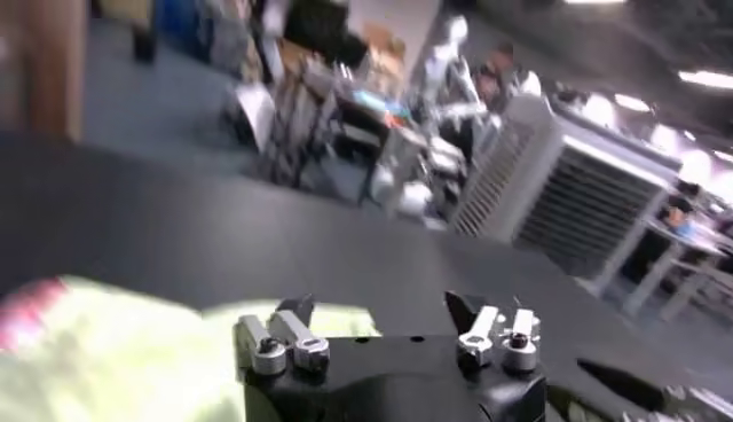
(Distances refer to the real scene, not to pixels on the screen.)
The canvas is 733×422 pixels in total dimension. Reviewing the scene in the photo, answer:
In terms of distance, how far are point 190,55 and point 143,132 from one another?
12.663 feet

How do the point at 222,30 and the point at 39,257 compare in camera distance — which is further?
the point at 222,30

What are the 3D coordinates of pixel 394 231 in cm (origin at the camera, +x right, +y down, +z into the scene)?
(4.7, 3.2, 64.2)

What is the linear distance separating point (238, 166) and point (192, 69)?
3.197 metres

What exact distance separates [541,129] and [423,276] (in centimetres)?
98.3

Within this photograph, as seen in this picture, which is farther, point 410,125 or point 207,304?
point 410,125

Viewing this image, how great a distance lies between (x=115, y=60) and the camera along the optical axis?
4007 millimetres

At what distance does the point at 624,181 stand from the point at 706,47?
6.166m

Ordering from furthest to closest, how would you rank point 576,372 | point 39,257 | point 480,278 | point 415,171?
point 415,171 > point 480,278 > point 576,372 > point 39,257

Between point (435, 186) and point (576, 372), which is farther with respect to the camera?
point (435, 186)

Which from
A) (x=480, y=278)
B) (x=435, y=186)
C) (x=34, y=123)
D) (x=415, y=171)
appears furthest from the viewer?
(x=435, y=186)

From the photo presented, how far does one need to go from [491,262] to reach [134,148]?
2.450m

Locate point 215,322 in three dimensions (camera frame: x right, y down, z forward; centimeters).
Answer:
(-12.6, 9.2, 31.4)

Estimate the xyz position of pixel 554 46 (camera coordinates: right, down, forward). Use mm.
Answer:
(3406, -2993, 6760)

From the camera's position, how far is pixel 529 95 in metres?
1.417

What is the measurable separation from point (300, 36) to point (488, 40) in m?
6.560

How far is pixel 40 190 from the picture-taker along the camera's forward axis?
386mm

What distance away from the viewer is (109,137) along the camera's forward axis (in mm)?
2387

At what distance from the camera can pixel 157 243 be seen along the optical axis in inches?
15.11

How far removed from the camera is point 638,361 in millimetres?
574

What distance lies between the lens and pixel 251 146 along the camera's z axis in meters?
3.232

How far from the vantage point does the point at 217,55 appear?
18.744 ft

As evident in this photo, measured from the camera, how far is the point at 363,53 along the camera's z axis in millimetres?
3937
